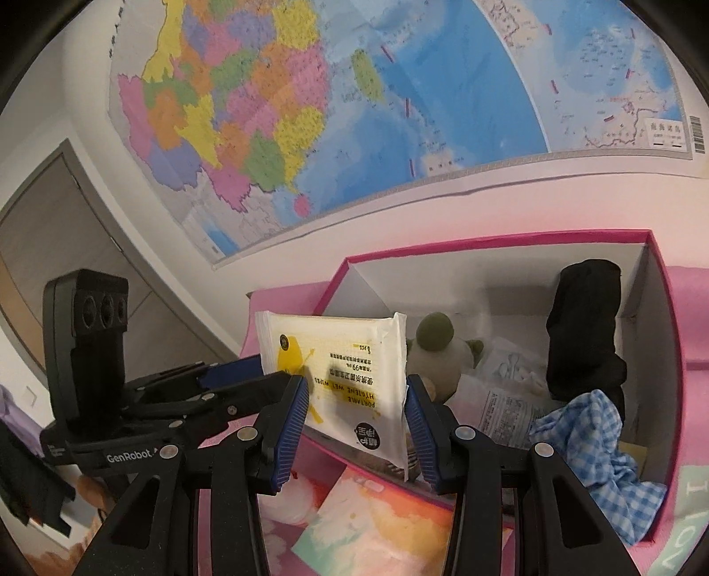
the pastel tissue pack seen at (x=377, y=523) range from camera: 12.9 centimeters
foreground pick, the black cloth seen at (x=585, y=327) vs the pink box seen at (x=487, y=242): the black cloth
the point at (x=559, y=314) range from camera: 13.3 centimeters
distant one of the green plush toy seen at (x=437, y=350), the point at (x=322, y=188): the point at (x=322, y=188)
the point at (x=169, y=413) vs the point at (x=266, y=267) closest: the point at (x=169, y=413)
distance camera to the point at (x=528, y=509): 4.9 centimeters
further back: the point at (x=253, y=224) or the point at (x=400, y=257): the point at (x=253, y=224)
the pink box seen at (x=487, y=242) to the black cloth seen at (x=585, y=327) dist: 9.8 centimeters
